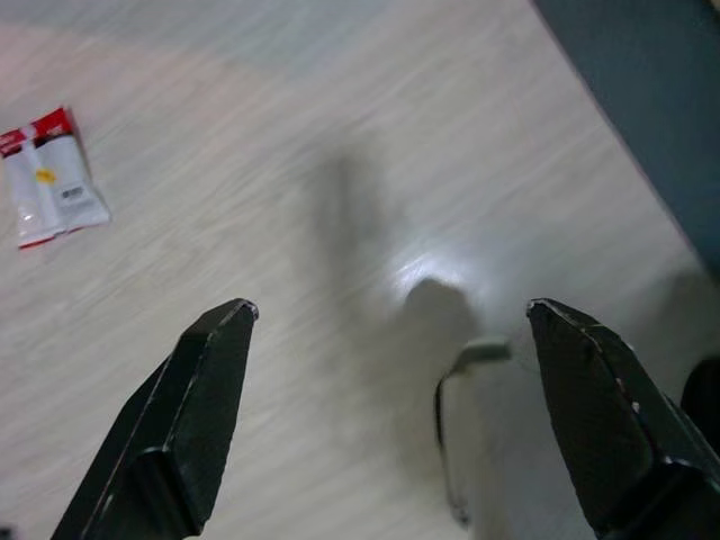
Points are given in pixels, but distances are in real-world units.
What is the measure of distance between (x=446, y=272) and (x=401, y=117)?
199 mm

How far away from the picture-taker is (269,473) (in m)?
0.577

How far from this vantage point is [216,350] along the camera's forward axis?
8.8 centimetres

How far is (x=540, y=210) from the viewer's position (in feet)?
1.816

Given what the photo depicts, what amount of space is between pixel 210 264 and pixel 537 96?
0.451 metres

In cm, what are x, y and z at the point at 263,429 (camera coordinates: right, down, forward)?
(-12.7, 20.2, 57.5)

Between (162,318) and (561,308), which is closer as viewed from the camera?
(561,308)

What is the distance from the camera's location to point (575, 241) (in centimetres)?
55.2

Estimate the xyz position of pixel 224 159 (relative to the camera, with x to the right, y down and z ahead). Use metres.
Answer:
(-0.177, -0.137, 0.576)

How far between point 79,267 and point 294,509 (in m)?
0.412

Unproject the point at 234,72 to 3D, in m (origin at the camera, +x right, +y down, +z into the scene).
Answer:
(-0.166, -0.250, 0.584)

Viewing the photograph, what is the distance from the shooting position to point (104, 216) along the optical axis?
1.899 ft

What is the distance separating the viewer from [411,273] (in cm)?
56.2

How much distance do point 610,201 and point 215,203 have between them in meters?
0.483

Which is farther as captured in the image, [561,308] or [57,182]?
[57,182]

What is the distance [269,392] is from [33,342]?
31.6 centimetres

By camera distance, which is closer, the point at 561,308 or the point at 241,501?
the point at 561,308

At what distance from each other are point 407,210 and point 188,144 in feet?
0.953

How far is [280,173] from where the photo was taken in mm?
573

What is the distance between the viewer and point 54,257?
23.14 inches

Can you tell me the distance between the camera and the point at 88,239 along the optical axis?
22.96 inches
